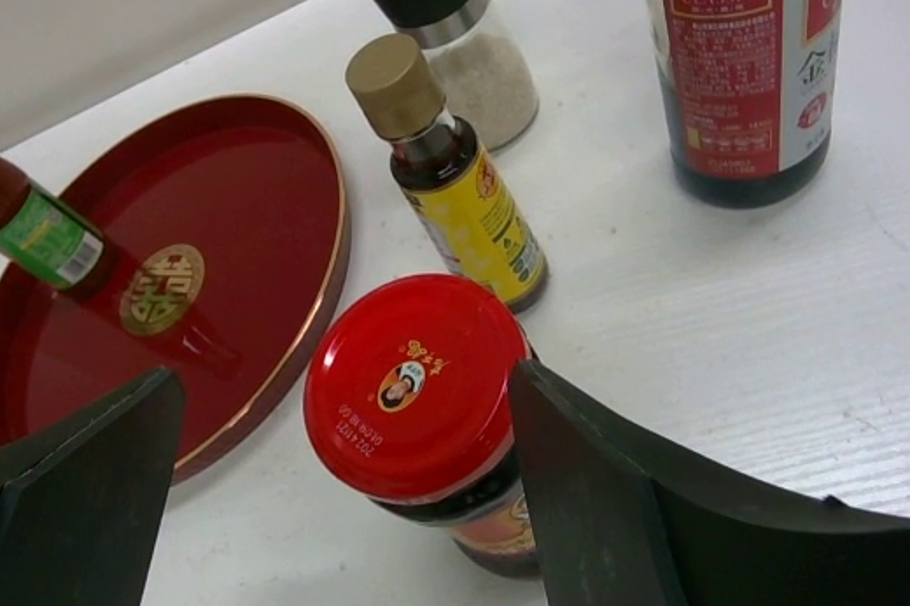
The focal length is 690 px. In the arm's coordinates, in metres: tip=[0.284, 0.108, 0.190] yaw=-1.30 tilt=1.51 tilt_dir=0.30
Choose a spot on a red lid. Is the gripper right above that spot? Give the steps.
Red lid: at (408, 419)
Spot straight below the gripper: (415, 442)
Offset right in the picture ≈ -0.001 m
Offset up in the picture ≈ 0.007 m
Picture right, in the arm's axes = (cos(yaw), sin(yaw)) = (cos(-1.30), sin(-1.30)) = (0.267, -0.964)
Picture up, in the arm's axes = (-sin(yaw), cos(yaw)) = (0.964, 0.267)
Move = offset right × picture right + offset up × picture up = -0.001 × (0.267, -0.964) + 0.007 × (0.964, 0.267) = (0.006, 0.003) m
New position = tip + move = (0.284, 0.108) + (0.006, 0.003) = (0.290, 0.111) m
Length of the move = √(0.006² + 0.003²) = 0.007 m
Lined up (within 0.02 m)? 0.007 < 0.02, so yes
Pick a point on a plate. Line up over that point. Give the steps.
Plate: at (221, 205)
Spot straight below the gripper: (415, 442)
Offset right in the picture ≈ -0.185 m
Offset up in the picture ≈ 0.261 m
Picture right, in the arm's axes = (cos(yaw), sin(yaw)) = (cos(-1.30), sin(-1.30)) = (0.267, -0.964)
Picture up, in the arm's axes = (-sin(yaw), cos(yaw)) = (0.964, 0.267)
Move = offset right × picture right + offset up × picture up = -0.185 × (0.267, -0.964) + 0.261 × (0.964, 0.267) = (0.202, 0.248) m
New position = tip + move = (0.284, 0.108) + (0.202, 0.248) = (0.486, 0.356) m
Length of the move = √(0.202² + 0.248²) = 0.320 m
Lined up before the move (within 0.02 m)? 0.320 ≥ 0.02, so no
